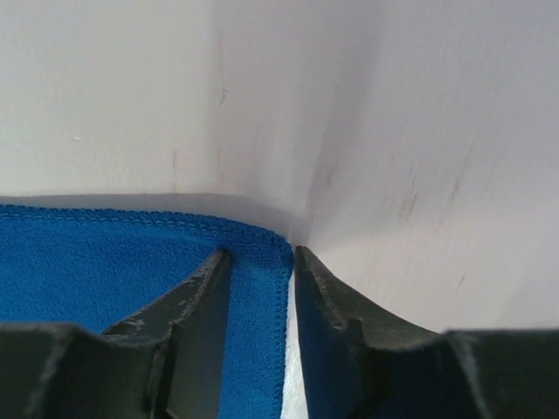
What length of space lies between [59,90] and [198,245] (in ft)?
0.233

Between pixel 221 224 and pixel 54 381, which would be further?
pixel 221 224

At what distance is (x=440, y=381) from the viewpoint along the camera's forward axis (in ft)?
0.122

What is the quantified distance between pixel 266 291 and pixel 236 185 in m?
0.049

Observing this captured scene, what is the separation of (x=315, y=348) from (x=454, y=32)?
0.330 feet

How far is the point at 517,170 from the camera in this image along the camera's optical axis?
0.139m

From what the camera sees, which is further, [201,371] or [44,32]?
[44,32]

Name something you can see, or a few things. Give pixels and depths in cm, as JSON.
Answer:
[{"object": "towel", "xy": [24, 262], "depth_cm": 14.7}]

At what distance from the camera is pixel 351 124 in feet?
0.418

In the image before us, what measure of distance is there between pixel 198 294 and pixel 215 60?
7.1 cm

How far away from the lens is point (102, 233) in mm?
142

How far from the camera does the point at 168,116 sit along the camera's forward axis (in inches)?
4.85

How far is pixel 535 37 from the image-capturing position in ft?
0.383

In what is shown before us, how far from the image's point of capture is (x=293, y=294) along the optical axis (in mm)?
161

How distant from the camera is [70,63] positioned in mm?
113

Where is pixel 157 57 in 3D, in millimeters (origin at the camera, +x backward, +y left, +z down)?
(-114, 38, -47)

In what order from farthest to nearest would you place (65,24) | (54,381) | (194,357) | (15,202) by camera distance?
(15,202), (65,24), (194,357), (54,381)

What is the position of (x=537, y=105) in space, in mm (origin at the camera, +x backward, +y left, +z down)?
(-127, -86, -35)
